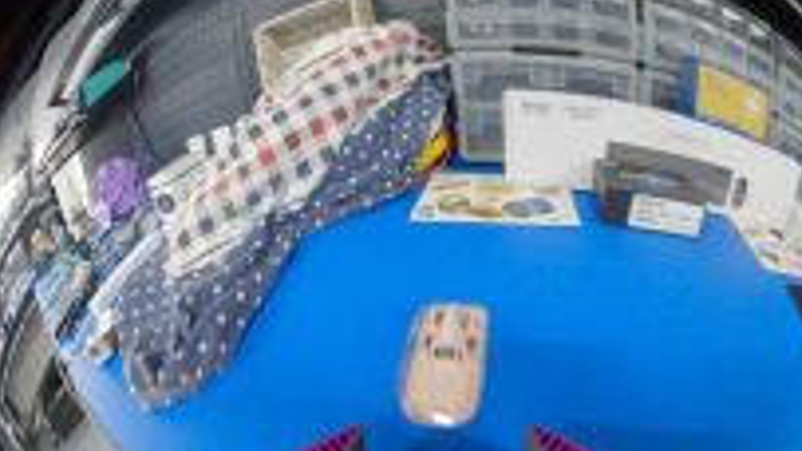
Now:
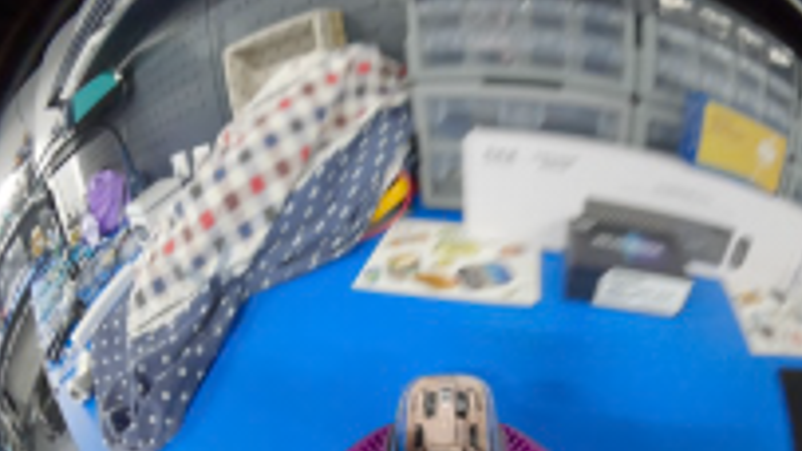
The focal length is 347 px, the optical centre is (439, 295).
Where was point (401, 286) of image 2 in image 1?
[455, 217]
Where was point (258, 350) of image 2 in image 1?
[320, 276]
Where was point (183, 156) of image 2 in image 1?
[200, 139]
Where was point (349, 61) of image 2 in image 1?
[391, 31]
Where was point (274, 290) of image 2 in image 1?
[328, 228]
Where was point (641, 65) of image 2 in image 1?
[644, 37]
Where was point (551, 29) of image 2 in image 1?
[568, 8]
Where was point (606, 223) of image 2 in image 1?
[626, 164]
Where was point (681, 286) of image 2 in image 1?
[697, 210]
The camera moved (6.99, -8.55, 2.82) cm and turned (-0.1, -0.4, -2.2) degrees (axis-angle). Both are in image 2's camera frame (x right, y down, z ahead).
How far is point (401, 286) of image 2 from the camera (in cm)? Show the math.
Same point in image 1: (455, 217)
Lens distortion: small
Without the rotation = (455, 217) rotated by (0.1, 0.4, 2.2) degrees = (460, 217)
Shift in y = 217 - 286 = -69 px
Pixels from centre = 217 - 295 = -78 px
Depth = (focal length × move down - pixels from centre × move ahead) / shift = (347 × (-8.55) - (-78) × 2.82) / (-69) = (-2966.85 - (-219.96)) / (-69) = -2746.89 / (-69) = 39.8 cm
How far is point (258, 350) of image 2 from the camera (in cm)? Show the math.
Same point in image 1: (320, 276)
Lens distortion: too large to triangulate
Depth by eye ≈ 33.8 cm
